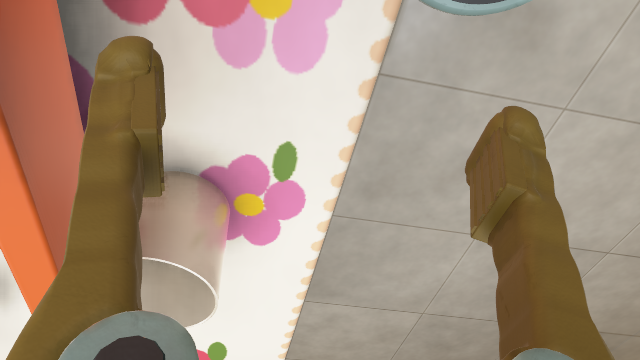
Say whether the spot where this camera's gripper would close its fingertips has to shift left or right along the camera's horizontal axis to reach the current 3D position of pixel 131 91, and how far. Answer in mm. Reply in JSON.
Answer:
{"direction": "left", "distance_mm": 49}

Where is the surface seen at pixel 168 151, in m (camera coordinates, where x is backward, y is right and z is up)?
(-0.315, -0.116, 0.022)

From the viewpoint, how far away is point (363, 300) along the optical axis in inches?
71.07

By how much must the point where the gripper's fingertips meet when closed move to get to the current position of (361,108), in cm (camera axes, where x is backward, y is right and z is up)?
(-15.9, 2.7, 2.9)

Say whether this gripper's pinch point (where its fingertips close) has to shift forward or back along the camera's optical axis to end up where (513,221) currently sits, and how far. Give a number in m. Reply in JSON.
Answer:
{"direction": "back", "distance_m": 0.030}

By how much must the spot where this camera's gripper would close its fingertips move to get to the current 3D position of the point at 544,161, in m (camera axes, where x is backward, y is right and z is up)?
(0.015, 0.062, -0.017)

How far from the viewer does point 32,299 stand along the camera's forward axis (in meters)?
0.161

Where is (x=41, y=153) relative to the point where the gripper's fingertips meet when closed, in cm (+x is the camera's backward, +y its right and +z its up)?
(-1.6, -10.4, -1.3)

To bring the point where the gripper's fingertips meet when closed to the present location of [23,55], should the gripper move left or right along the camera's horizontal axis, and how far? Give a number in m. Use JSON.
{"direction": "left", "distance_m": 0.102}

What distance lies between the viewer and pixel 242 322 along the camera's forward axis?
48.1cm

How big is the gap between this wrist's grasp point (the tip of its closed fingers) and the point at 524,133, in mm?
60

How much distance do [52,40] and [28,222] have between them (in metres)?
0.101

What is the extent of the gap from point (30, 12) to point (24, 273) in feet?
0.318

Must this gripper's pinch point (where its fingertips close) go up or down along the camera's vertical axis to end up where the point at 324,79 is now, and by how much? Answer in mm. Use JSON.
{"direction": "up", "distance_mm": 45}

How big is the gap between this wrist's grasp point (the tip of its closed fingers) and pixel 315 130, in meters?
0.171

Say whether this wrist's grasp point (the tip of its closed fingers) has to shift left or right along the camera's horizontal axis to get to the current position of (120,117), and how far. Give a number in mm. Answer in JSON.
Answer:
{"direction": "left", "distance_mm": 49}

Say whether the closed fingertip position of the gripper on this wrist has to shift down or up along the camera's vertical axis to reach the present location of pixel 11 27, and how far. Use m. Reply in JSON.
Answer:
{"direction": "up", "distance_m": 0.025}

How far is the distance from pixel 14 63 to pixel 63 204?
74 mm

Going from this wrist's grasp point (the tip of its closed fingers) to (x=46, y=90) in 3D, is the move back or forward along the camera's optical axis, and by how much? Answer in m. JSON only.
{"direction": "forward", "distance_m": 0.035}

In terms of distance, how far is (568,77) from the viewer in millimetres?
1105
